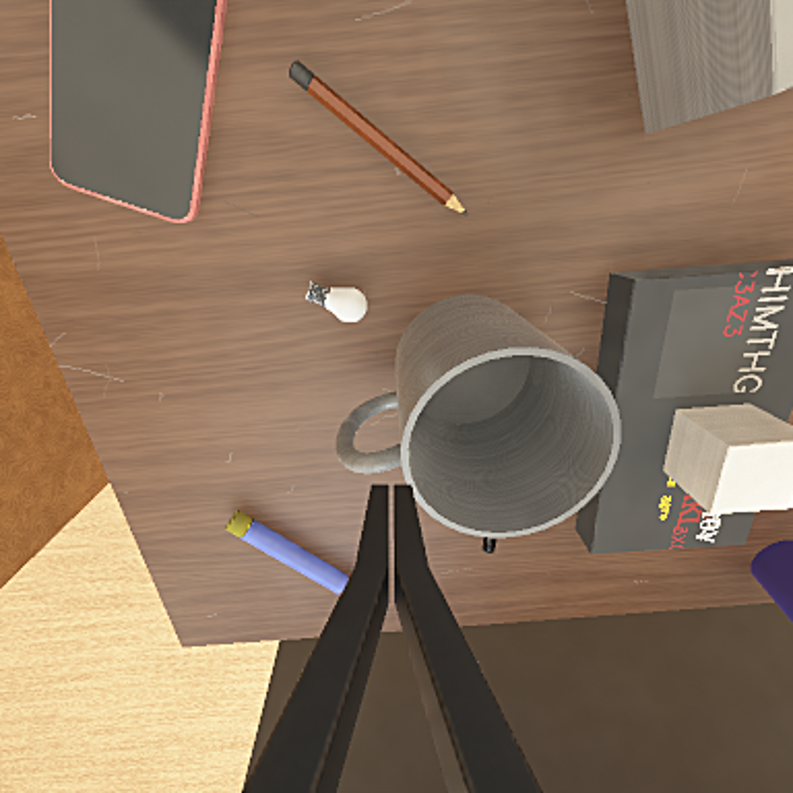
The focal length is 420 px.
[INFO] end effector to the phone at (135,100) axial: 0.18m
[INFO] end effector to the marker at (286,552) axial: 0.16m
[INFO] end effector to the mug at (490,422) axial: 0.17m
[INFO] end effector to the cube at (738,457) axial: 0.11m
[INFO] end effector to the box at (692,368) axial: 0.15m
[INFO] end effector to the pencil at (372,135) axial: 0.18m
